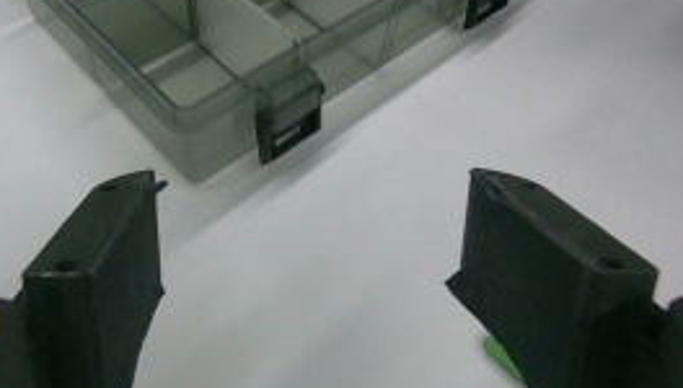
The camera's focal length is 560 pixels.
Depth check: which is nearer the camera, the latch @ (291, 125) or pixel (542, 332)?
pixel (542, 332)
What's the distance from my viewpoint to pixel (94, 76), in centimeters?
20.8
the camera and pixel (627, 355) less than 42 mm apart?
No
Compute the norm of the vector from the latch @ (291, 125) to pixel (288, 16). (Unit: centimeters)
7.7
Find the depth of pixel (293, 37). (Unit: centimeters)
18.1
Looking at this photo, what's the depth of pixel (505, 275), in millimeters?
93
